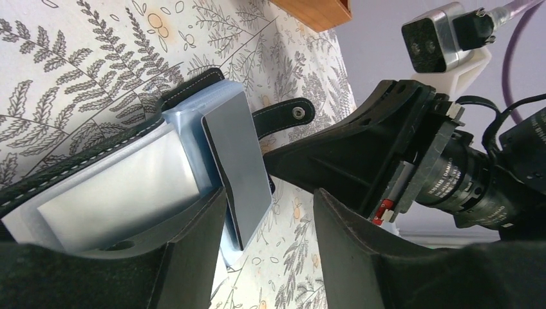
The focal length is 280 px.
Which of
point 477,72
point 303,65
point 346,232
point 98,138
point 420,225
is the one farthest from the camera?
point 420,225

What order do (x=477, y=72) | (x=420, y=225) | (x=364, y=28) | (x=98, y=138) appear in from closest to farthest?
(x=98, y=138)
(x=477, y=72)
(x=364, y=28)
(x=420, y=225)

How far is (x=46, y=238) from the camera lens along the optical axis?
0.078 m

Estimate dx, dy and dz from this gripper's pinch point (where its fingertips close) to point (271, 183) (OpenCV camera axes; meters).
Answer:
(0.000, 0.002, 0.074)

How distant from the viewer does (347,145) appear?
199 mm

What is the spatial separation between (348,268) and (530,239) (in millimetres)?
223

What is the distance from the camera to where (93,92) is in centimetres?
11.6

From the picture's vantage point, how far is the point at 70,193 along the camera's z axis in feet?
0.280

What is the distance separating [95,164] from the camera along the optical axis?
0.302 ft

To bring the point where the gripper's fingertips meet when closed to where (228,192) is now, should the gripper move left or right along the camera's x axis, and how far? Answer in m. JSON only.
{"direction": "left", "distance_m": 0.023}

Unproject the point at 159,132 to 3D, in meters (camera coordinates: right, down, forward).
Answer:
(-0.047, -0.010, 0.114)

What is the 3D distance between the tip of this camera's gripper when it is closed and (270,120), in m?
0.064

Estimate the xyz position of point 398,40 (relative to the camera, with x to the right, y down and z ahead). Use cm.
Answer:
(22.0, -20.8, 48.7)

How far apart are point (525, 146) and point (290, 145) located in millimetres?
159

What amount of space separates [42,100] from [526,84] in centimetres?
61.3

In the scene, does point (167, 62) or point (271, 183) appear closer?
point (167, 62)

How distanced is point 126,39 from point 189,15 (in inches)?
2.09

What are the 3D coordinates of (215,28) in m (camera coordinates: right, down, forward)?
(-0.041, -0.089, 0.190)

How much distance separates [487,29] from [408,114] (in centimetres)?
7.2

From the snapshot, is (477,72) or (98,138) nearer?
(98,138)

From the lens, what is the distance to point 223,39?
197mm

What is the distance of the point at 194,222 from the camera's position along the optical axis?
0.313 feet

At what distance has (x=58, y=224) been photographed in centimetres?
8.2

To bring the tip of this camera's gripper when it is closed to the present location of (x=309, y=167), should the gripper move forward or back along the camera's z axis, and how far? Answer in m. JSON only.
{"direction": "forward", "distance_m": 0.054}

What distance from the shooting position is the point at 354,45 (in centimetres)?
51.6

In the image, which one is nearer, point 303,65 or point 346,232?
point 346,232

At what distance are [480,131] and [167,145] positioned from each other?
0.594 meters
